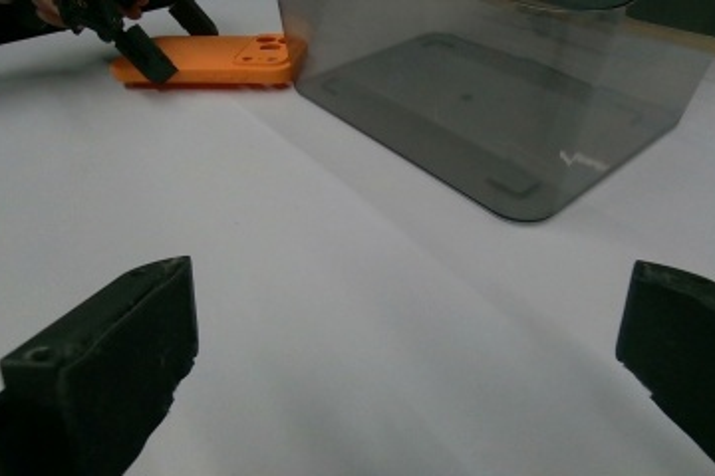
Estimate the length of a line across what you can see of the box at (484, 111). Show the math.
Real size ≈ 21.1 cm
Edges: (332, 111), (682, 111)
Size in the image = 682 - 332 = 350 px
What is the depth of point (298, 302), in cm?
18.9
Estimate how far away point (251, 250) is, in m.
0.213
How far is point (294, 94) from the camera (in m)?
0.331
